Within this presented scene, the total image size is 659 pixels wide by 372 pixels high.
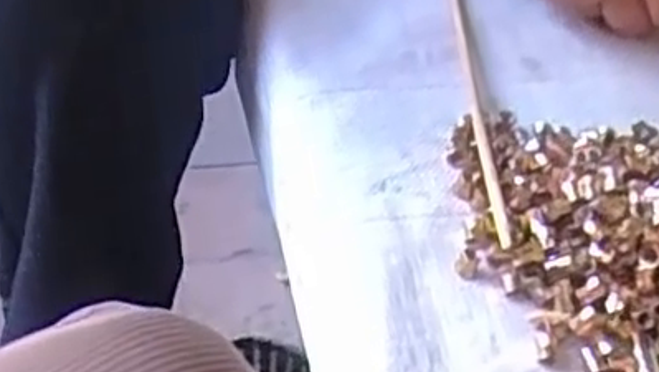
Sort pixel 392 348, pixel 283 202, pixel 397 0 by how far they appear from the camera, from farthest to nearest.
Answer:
pixel 397 0 > pixel 283 202 > pixel 392 348

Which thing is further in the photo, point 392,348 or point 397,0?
point 397,0

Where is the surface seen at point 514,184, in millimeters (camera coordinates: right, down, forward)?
(78, -1, 452)

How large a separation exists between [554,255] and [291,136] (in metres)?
0.129

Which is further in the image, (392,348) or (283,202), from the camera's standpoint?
(283,202)

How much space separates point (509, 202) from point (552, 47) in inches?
5.09

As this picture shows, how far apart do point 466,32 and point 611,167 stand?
0.404ft

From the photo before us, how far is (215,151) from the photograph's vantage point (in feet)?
3.251

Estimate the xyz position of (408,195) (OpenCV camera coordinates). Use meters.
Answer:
(0.034, 0.004, 0.456)

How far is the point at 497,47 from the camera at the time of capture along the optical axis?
0.533 metres

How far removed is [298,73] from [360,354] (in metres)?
0.159

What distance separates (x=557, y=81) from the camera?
523 mm

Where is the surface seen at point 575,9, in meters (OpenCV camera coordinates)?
(0.125, -0.092, 0.542)

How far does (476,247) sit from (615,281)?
55 millimetres

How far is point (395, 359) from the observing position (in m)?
0.397

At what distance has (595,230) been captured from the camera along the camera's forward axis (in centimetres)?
43.5

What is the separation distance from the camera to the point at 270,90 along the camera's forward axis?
49.8 centimetres

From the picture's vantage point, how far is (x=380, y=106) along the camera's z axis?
48.7 centimetres

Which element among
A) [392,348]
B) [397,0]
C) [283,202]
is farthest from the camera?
[397,0]

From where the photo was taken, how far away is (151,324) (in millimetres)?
349

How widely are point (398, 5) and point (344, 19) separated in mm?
32

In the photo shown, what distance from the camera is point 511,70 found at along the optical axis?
0.525 metres

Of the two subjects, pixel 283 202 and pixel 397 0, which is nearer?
pixel 283 202
